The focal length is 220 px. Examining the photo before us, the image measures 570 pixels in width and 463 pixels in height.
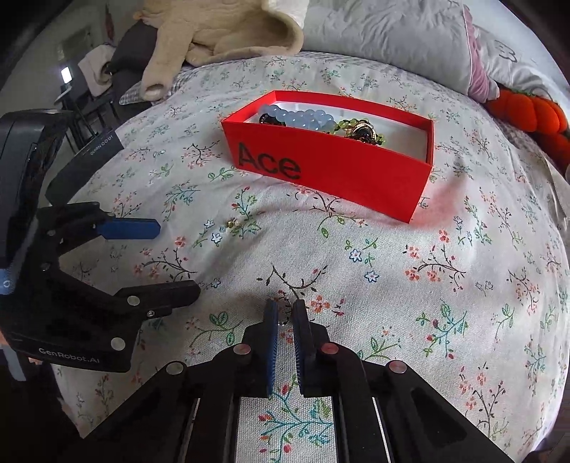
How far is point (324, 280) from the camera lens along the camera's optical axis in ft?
0.452

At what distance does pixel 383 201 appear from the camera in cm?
15.1

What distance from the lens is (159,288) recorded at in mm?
107

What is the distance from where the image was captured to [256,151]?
0.181 metres

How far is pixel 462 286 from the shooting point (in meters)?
0.124

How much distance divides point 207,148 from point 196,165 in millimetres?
34

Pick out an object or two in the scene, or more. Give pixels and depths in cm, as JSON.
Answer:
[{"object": "tiny trinket", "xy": [283, 315], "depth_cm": 12.7}, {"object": "red box", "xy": [331, 167], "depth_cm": 15.3}]

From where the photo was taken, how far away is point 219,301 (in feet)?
0.432

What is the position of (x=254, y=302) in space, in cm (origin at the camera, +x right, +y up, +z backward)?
(-1.9, -3.2, -13.1)

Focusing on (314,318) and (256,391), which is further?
(314,318)

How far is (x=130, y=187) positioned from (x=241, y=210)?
0.167 meters

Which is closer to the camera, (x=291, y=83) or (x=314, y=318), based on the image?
(x=314, y=318)

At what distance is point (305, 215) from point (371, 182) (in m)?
0.054

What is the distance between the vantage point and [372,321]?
0.120m

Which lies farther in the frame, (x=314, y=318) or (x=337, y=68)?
(x=337, y=68)

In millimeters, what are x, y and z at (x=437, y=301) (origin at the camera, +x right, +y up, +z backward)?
(102, -34, -121)

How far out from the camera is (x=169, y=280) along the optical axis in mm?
150

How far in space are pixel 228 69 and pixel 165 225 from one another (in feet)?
1.740
